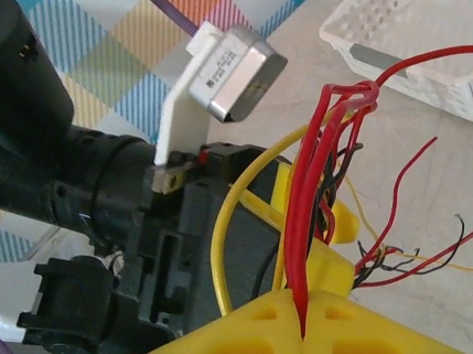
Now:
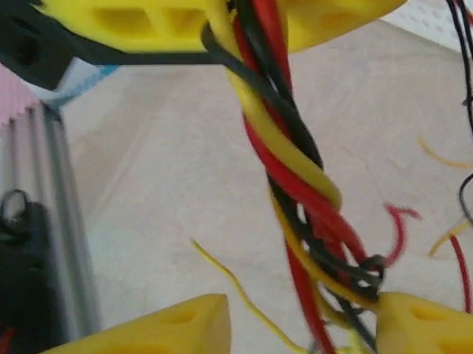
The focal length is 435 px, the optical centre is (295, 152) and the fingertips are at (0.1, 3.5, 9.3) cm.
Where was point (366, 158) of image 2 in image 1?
[378, 198]
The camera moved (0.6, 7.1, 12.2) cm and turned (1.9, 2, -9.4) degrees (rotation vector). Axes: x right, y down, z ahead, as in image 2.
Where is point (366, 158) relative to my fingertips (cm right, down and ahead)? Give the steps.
Same point in image 1: (378, 198)
Lens distortion: small
With the camera's turn undone = (378, 198) rotated by (-1.9, -2, 9.4) degrees = (353, 224)
Shift in y = 224 - 158 = 66 px
Pixels from centre = 224 - 152 = 72 px
Depth = (focal length * move down - pixels from centre * move ahead) / shift = (435 * 7.1 - 72 * 12.2) / 66 = (3088.5 - 878.4) / 66 = 2210.1 / 66 = 33.5 cm
Right of the camera = (x - centre x) * depth / focal length = (366 - 295) * 33.5 / 435 = 5.5 cm
Down from the camera = (y - centre y) * depth / focal length = (158 - 152) * 33.5 / 435 = 0.5 cm
Offset = (right, down, depth) - fingertips = (5.5, 0.5, 33.5) - (0.1, 3.5, 9.3) = (5.4, -3.0, 24.2) cm
Would the fingertips close on that exact spot? no
